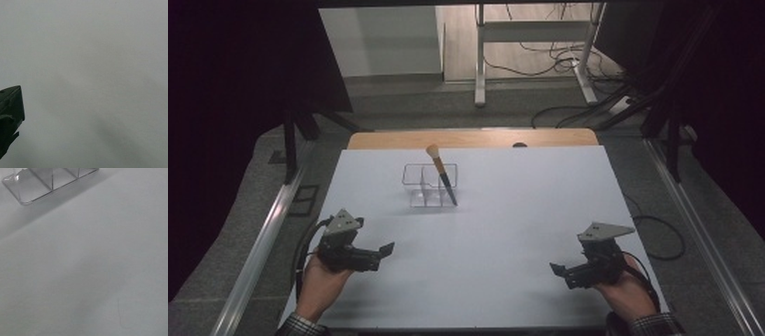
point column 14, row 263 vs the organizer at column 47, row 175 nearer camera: point column 14, row 263
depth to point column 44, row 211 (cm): 23.9
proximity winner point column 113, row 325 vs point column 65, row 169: point column 113, row 325
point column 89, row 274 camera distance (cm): 20.1
